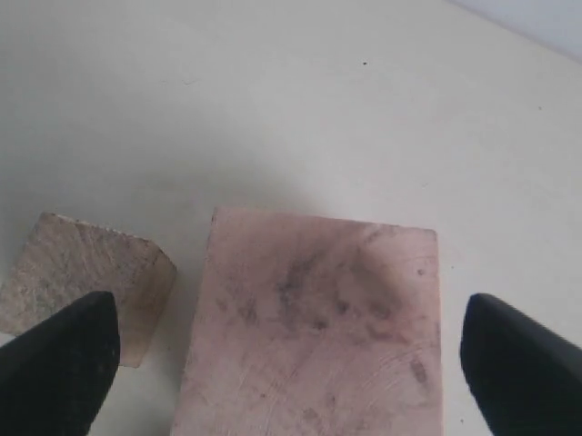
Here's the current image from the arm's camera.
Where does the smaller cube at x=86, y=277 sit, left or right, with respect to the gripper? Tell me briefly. left
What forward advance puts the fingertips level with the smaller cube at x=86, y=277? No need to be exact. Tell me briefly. About 0.06 m.
